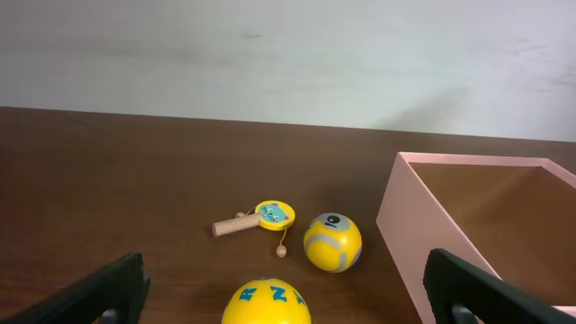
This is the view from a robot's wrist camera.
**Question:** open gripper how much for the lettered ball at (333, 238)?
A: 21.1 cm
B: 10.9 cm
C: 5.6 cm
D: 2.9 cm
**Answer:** C

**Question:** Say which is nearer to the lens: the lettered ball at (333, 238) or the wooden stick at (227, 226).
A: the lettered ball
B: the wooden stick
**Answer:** A

